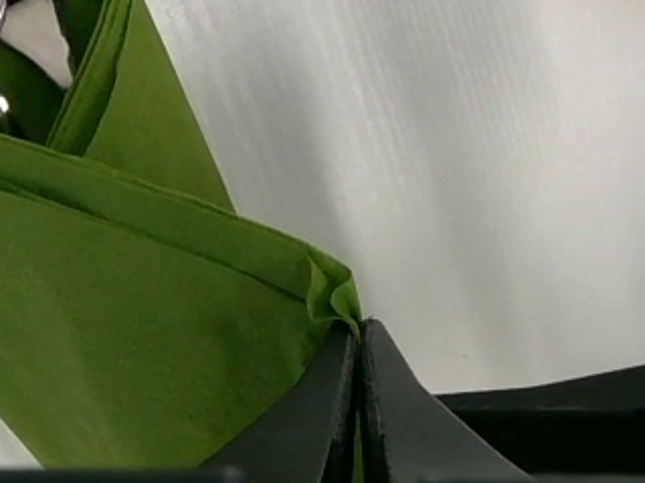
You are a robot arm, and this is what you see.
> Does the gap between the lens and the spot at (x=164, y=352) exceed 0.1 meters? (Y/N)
Y
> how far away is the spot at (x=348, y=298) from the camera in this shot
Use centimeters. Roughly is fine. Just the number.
14
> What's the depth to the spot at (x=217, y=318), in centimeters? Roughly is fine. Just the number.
16
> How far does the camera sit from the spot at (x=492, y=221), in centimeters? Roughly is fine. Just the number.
26
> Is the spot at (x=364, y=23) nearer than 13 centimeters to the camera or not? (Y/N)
N
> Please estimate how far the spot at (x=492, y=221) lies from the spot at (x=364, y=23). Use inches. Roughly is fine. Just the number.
3
